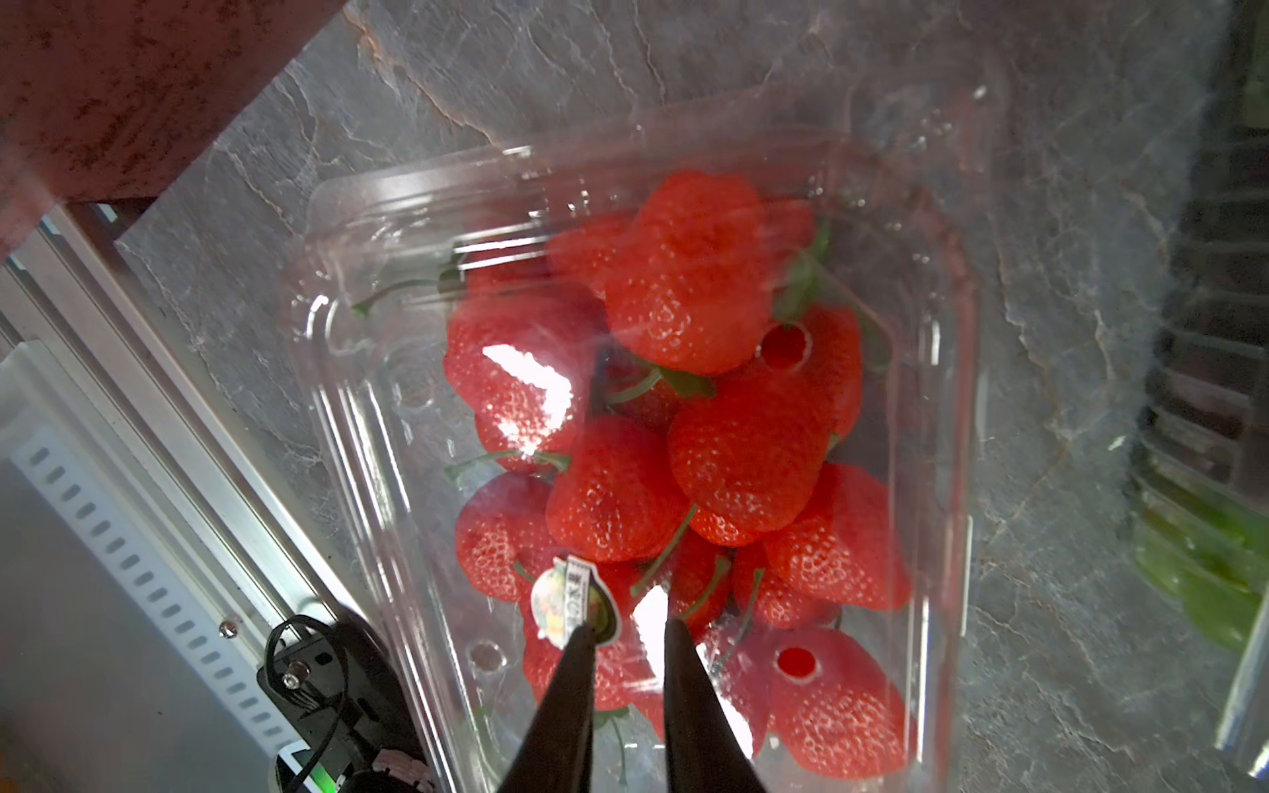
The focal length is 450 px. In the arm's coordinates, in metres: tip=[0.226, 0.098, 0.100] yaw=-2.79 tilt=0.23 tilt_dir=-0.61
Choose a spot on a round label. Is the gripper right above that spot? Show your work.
Round label: at (570, 601)
Spot straight below the gripper: (644, 560)
Offset right in the picture: about -0.013 m
Offset up in the picture: about 0.008 m, after correcting for the viewing angle (in raw pixels, the point is below the landing spot)
Picture right, in the arm's axes = (cos(yaw), sin(yaw)) = (cos(-2.79), sin(-2.79)) = (-0.939, -0.344)
Picture up, in the arm's axes = (-sin(yaw), cos(yaw)) = (0.344, -0.939)
Move = offset right * picture right + offset up * picture up = -0.013 * (-0.939, -0.344) + 0.008 * (0.344, -0.939) = (0.015, -0.003) m
New position = tip + move = (0.226, 0.098) + (0.015, -0.003) = (0.241, 0.095) m
Length of the move = sqrt(0.015^2 + (-0.003)^2) = 0.015 m
Lined up (within 0.02 m)? 0.015 < 0.02, so yes
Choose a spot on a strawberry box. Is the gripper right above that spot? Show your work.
Strawberry box: at (687, 411)
Spot straight below the gripper: (644, 560)
Offset right in the picture: about 0.010 m
Offset up in the picture: about 0.039 m
Picture right, in the arm's axes = (cos(yaw), sin(yaw)) = (cos(-2.79), sin(-2.79)) = (-0.939, -0.344)
Picture up, in the arm's axes = (-sin(yaw), cos(yaw)) = (0.344, -0.939)
Move = offset right * picture right + offset up * picture up = 0.010 * (-0.939, -0.344) + 0.039 * (0.344, -0.939) = (0.004, -0.040) m
New position = tip + move = (0.226, 0.098) + (0.004, -0.040) = (0.230, 0.058) m
Length of the move = sqrt(0.004^2 + (-0.040)^2) = 0.040 m
Lined up (within 0.02 m)? 0.040 >= 0.02, so no
